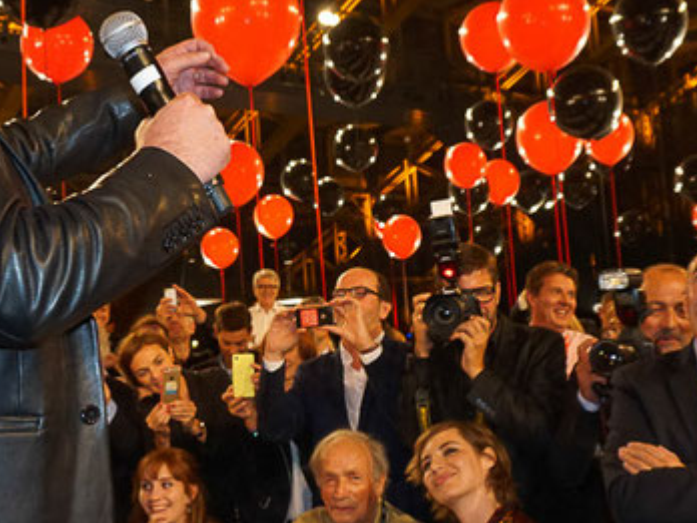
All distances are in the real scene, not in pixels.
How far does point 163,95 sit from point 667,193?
13984 mm

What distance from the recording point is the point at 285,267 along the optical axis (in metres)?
13.7

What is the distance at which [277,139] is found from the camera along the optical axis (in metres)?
12.5

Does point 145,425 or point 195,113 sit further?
point 145,425

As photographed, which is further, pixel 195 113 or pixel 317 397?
pixel 317 397

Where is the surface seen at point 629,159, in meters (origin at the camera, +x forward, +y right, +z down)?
(14.06, 3.55, -1.30)

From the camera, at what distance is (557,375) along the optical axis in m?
3.67

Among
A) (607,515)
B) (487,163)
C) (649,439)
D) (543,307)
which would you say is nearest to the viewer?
(649,439)

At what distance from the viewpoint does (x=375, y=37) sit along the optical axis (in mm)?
5964

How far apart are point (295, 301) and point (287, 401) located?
0.37 m

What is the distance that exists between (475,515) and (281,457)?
1.46m

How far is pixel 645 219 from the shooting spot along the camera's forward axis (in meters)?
13.2

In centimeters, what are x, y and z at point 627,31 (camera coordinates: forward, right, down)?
(597, 150, -124)

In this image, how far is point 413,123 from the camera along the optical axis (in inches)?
453

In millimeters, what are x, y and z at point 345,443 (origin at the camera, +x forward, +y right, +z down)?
(3011, -12, 505)

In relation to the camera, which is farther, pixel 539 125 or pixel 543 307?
pixel 539 125

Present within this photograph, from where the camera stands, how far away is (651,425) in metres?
2.73

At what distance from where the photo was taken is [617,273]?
401 centimetres

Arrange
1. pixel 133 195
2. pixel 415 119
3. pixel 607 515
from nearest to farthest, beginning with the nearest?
pixel 133 195, pixel 607 515, pixel 415 119

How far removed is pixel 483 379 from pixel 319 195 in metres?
6.85

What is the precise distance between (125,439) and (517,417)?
1.51 meters

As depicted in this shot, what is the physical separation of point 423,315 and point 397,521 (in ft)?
2.29

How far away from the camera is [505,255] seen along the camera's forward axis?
43.2 feet
